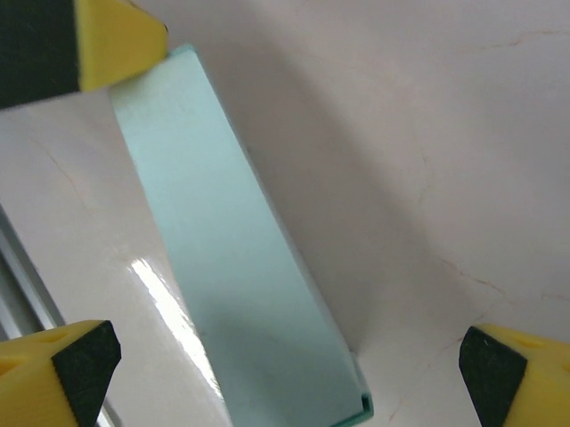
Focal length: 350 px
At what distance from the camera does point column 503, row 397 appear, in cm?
7.7 cm
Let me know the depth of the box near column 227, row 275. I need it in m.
0.119 m
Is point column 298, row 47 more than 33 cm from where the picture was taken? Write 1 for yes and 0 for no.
0
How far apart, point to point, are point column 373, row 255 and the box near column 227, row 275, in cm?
11.7 cm
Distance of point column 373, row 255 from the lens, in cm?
21.1 cm
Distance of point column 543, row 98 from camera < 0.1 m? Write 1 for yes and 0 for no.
0
